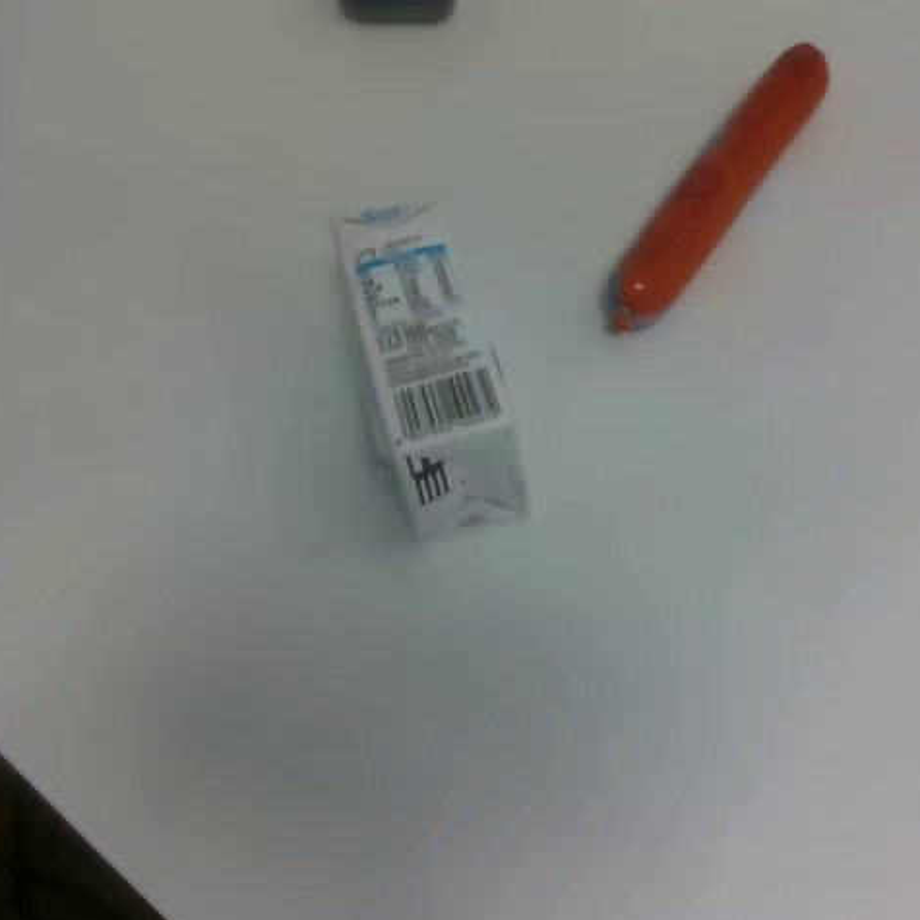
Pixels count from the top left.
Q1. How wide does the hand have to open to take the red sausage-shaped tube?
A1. 0.025m

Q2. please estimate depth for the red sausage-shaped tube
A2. 0.457m

